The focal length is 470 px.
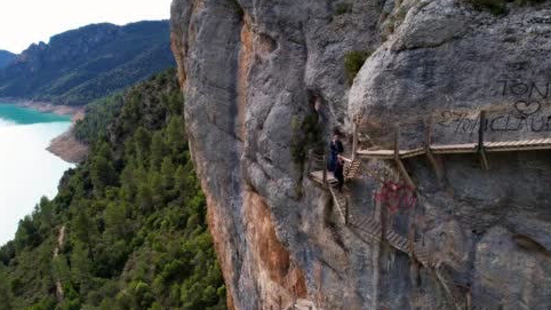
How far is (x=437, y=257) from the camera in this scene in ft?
33.9

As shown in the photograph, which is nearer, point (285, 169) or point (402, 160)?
point (402, 160)

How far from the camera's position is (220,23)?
716 inches

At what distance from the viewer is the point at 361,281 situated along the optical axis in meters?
11.7

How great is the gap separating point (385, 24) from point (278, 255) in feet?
25.8

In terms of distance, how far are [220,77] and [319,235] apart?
8152mm

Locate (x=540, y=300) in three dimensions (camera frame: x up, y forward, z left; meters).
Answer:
(-2.84, 9.27, -5.17)

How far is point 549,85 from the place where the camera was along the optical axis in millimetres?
8964

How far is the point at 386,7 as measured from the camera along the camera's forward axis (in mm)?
11640

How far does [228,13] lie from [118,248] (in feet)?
113

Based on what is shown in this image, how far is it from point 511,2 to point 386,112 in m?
3.35

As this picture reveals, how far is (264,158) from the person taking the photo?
14568 mm

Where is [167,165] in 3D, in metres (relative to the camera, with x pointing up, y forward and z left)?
(-1.09, 49.73, 11.43)

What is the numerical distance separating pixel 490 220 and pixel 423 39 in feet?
13.1

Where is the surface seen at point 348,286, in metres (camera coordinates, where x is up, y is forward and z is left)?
(-3.36, 12.07, -1.85)

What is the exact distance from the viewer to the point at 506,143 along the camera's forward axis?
8.88 m

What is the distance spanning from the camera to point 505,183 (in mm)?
9414

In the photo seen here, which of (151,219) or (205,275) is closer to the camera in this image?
(205,275)

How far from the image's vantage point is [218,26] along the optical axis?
59.6 ft

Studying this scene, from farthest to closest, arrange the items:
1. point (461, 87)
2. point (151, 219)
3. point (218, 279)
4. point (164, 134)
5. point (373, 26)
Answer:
point (164, 134), point (151, 219), point (218, 279), point (373, 26), point (461, 87)

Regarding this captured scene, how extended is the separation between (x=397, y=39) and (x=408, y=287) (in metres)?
5.64

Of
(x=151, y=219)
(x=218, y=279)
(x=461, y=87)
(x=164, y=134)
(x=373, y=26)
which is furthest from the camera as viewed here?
(x=164, y=134)

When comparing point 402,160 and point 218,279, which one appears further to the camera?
point 218,279
